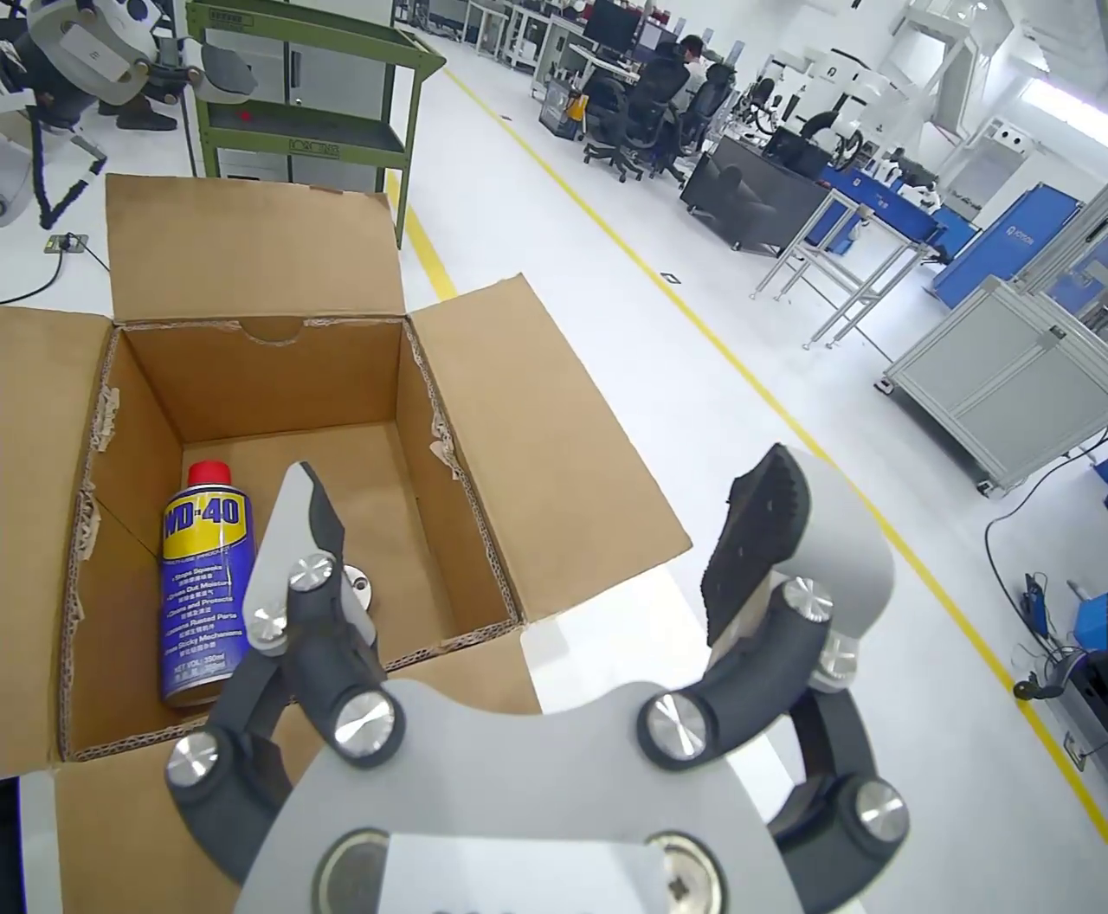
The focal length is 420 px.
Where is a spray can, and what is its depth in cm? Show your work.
Pixel: (205, 522)
Edge pixels: (205, 703), (210, 460)
Size in pixels = sqrt((210 - 205)^2 + (703 - 460)^2) = 243 px
True size: about 20.2 cm
Depth = focal length * true size / size in pixels = 420 * 20.2 / 243 = 34.9 cm
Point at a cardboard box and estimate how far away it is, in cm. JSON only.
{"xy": [490, 493], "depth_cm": 30.3}
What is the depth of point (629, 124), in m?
3.73
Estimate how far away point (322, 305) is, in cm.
37.1
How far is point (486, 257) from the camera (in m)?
2.09
